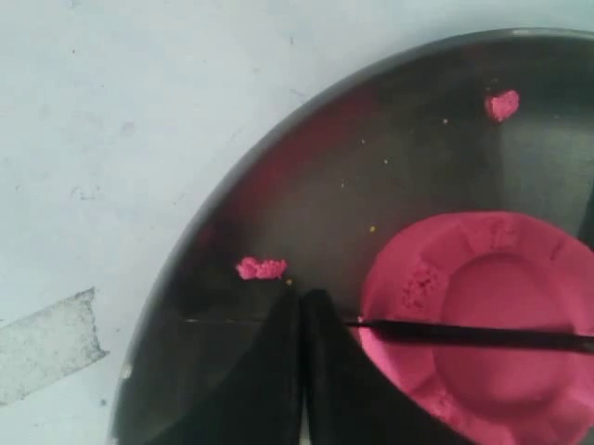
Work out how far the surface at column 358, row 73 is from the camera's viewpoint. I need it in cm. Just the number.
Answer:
14.6
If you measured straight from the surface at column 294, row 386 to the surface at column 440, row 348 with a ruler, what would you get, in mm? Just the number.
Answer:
72
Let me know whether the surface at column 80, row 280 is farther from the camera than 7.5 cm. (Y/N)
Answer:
Y
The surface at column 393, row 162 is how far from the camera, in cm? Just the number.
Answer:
14.9
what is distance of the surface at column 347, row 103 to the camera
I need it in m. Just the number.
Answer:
0.142
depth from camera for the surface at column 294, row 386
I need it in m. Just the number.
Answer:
0.075
